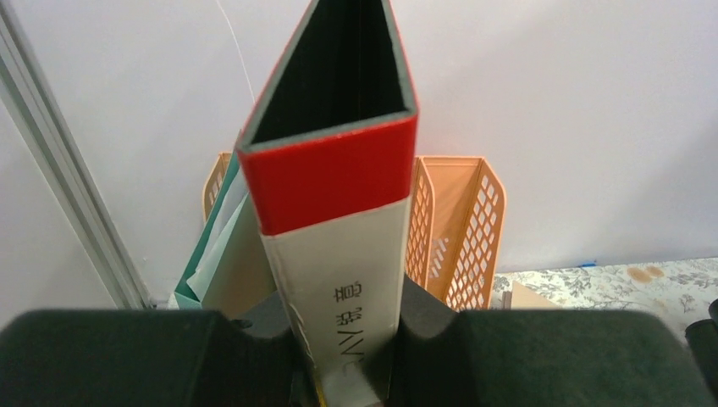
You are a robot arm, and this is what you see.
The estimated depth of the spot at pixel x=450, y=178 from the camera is 45.8 centimeters.
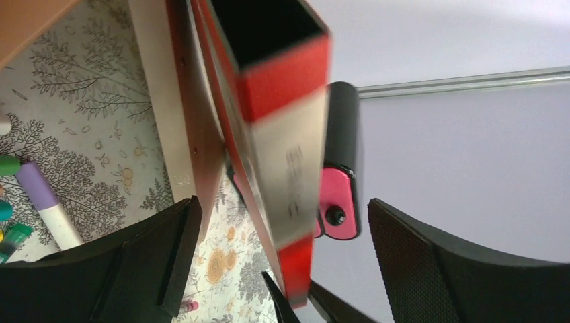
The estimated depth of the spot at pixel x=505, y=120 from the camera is 73.0 centimeters.
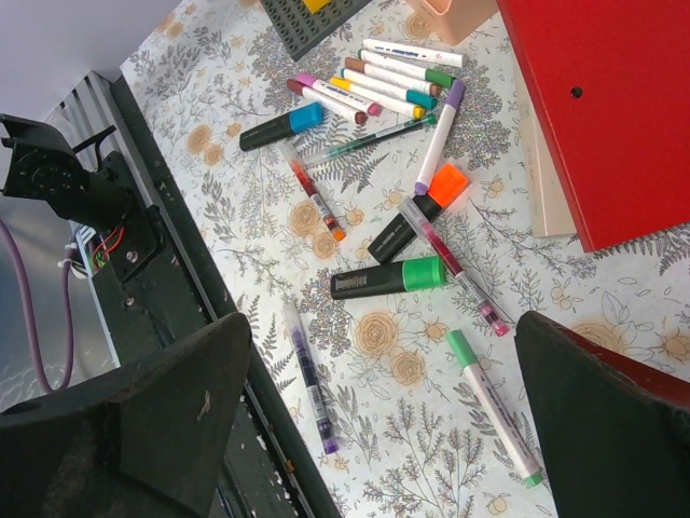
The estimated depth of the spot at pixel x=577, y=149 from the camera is 31.4 centimeters.
